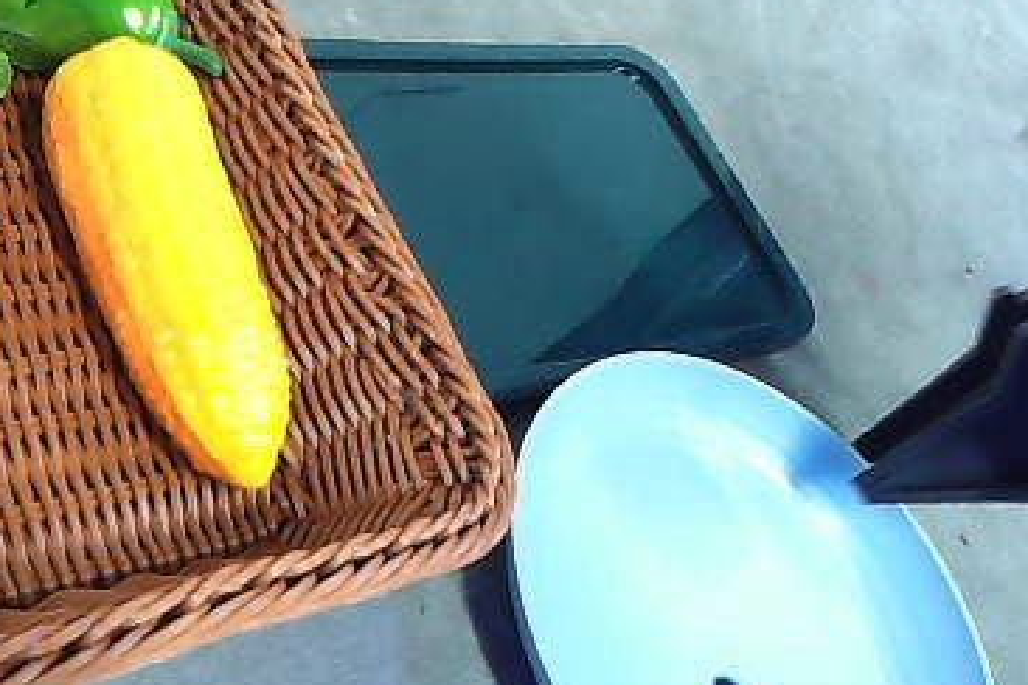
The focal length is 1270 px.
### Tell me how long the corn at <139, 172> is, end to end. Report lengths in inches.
5.4 inches, roughly.

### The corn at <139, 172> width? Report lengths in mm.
Around 46 millimeters across.

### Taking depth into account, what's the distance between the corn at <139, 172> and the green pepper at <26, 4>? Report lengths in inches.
Best guess: 3.0 inches.

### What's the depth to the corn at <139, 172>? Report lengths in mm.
That's 355 millimeters.

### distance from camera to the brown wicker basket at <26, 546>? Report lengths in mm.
Approximately 330 millimeters.

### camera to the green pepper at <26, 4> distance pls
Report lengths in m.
Around 0.387 meters.

